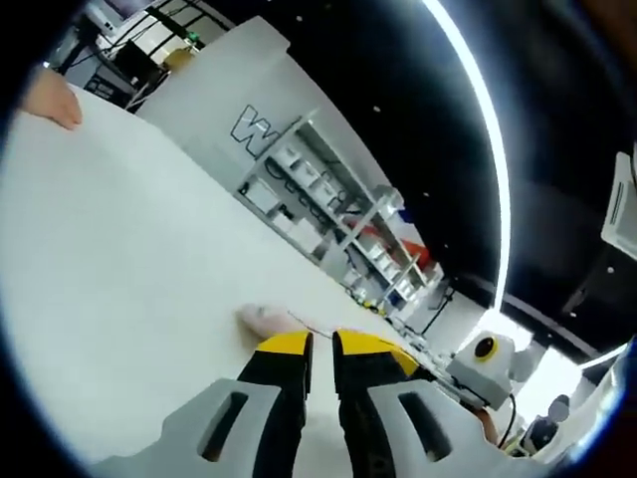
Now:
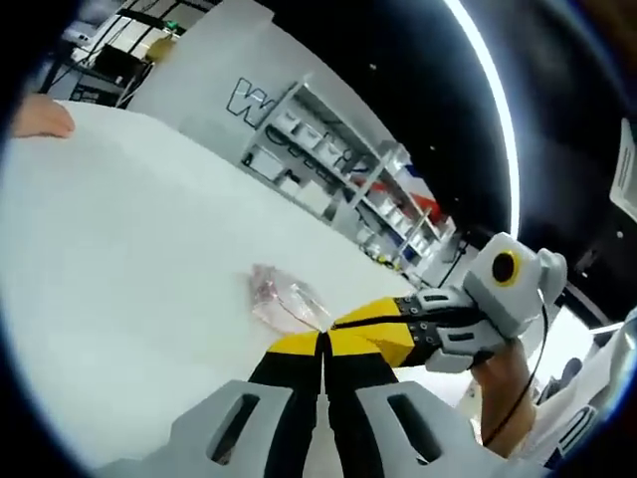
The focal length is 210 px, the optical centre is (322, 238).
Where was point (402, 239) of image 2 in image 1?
[388, 283]
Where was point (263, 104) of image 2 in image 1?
[266, 134]
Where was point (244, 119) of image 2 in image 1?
[246, 148]
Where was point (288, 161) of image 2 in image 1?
[283, 196]
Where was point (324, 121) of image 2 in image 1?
[323, 160]
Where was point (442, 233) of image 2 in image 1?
[429, 279]
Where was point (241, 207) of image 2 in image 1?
[235, 238]
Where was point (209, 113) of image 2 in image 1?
[213, 135]
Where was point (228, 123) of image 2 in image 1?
[230, 149]
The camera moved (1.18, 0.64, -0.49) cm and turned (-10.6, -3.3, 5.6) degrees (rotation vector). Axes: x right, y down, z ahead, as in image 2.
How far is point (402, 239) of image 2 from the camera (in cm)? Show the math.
In image 1: (388, 283)
Lens distortion: small
With the camera's turn undone = (388, 283) rotated by (10.6, 3.3, -5.6) degrees = (402, 237)
Shift in y = 237 − 239 = -2 px, too small to triangulate
Estimated depth ≈ 479.1 cm
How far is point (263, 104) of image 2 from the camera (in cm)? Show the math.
In image 1: (266, 134)
Lens distortion: too large to triangulate
Estimated depth ≈ 302.3 cm
